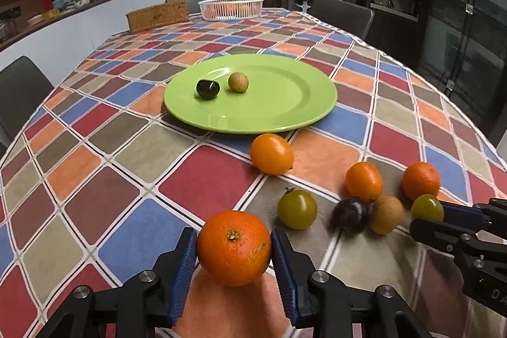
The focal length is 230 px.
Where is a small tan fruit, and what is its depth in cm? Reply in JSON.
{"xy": [236, 81], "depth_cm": 27.2}
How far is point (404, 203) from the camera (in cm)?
16.3
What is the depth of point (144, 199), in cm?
18.6
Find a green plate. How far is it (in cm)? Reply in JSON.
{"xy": [288, 94], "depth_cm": 27.7}
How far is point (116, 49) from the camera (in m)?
0.591
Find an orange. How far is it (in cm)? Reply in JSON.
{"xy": [235, 241], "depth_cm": 10.3}
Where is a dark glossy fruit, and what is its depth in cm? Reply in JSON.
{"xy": [350, 215], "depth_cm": 14.2}
